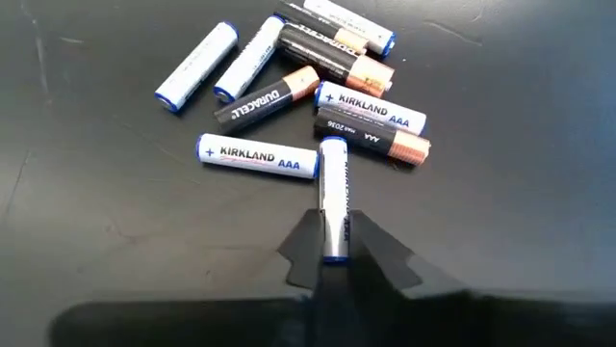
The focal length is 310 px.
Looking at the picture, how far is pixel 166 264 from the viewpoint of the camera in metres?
0.09

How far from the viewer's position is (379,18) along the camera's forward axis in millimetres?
131

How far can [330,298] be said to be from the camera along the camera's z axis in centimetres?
9.8

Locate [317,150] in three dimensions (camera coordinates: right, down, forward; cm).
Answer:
(0.4, -0.7, 11.0)

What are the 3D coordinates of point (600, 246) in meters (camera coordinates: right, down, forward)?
(0.104, 0.026, 0.109)

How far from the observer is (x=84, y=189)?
9.9 centimetres

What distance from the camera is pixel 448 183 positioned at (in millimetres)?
111

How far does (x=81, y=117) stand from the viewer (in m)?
0.11

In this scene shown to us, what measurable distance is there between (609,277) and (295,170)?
11.4 cm

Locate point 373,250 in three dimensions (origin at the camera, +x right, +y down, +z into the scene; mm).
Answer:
(17, 20, 79)

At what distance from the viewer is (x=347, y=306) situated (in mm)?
97

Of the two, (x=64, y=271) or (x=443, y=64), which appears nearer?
(x=64, y=271)

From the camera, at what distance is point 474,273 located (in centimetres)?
10.2

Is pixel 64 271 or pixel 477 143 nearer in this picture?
pixel 64 271

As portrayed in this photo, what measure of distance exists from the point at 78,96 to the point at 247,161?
6.6 centimetres

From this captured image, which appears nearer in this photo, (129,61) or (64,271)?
(64,271)

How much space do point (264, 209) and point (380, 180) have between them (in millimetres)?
41

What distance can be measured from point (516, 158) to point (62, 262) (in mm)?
158

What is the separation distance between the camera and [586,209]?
113 millimetres

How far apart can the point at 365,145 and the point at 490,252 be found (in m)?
0.06

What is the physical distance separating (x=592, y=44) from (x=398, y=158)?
0.370 feet
